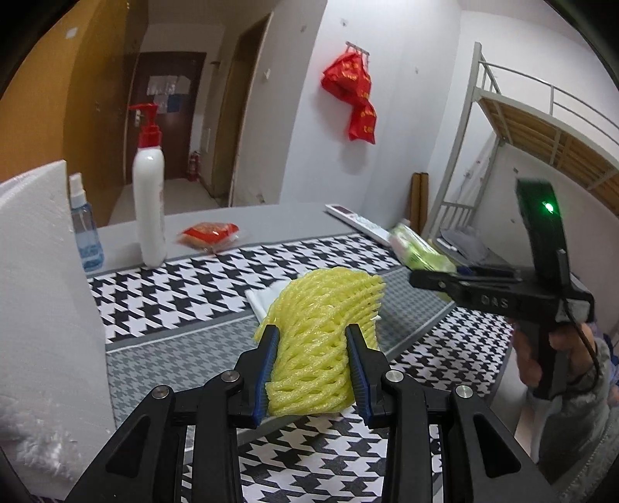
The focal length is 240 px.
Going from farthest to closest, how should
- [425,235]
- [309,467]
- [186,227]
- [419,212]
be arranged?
[419,212]
[425,235]
[186,227]
[309,467]

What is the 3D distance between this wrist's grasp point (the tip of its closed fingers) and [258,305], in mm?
126

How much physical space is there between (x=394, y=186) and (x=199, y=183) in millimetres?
2627

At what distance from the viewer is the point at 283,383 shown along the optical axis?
88mm

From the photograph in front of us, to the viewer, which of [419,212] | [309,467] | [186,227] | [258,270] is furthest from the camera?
[419,212]

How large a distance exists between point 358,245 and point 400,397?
38.5 centimetres

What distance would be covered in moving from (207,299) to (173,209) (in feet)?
7.940

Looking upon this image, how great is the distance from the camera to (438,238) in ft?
4.650

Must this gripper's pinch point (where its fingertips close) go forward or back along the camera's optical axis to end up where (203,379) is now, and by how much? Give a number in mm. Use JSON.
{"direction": "forward", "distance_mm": 33}

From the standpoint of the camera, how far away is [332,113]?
1212 mm

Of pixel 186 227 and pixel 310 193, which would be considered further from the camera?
pixel 310 193

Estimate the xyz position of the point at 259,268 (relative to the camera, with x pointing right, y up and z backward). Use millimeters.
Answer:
(-68, 1, -308)

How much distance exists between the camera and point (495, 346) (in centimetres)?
26.2

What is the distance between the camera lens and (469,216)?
1.774 metres

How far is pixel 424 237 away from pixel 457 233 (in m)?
0.370

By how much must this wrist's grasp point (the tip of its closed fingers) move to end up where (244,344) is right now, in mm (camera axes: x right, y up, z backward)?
(-61, -34, -74)

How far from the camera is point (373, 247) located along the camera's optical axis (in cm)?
44.3

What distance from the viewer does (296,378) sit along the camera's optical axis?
0.089 m

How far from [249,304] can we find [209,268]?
0.083 metres

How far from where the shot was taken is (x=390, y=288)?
1.097 ft

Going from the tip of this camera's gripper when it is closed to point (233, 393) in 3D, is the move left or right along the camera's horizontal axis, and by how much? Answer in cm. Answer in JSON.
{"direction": "left", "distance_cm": 2.6}

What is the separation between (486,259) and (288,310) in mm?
1814

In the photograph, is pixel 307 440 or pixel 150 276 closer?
pixel 307 440

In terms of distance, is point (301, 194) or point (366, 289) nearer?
point (366, 289)

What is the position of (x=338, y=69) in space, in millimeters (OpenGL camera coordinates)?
(150, 1093, -960)

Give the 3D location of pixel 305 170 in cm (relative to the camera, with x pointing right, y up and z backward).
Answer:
(-3.8, 59.5, -135.6)
